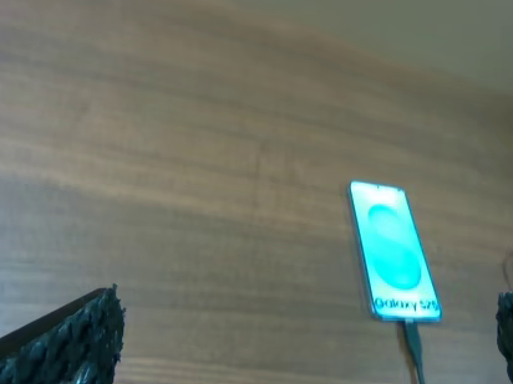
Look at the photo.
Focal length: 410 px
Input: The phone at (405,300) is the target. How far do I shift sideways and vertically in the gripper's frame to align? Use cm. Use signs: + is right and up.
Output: [7.7, -18.6]
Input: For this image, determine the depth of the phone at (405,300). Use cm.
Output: 35.4
